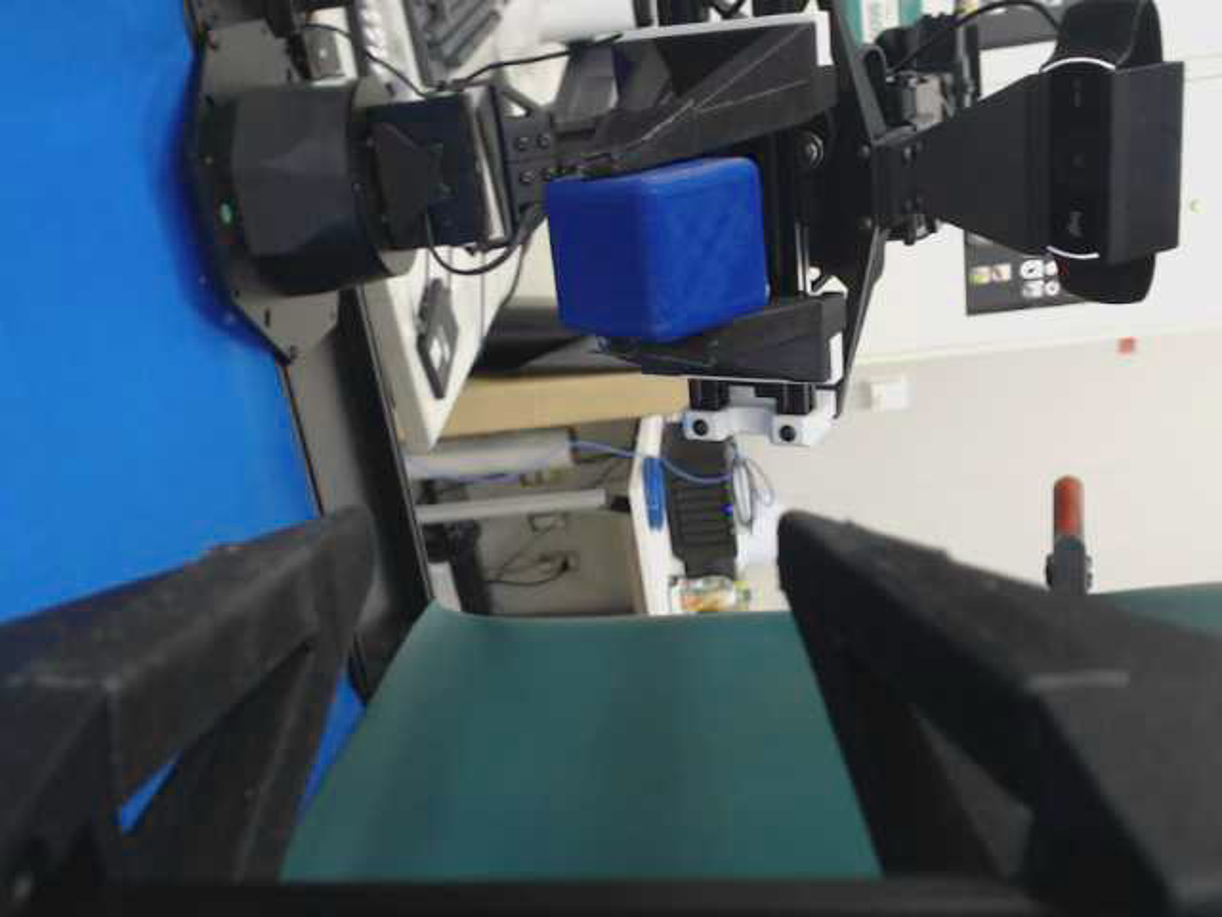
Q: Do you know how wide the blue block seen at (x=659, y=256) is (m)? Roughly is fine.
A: 0.05
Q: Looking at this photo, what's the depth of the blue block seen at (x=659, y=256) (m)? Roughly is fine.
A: 0.29
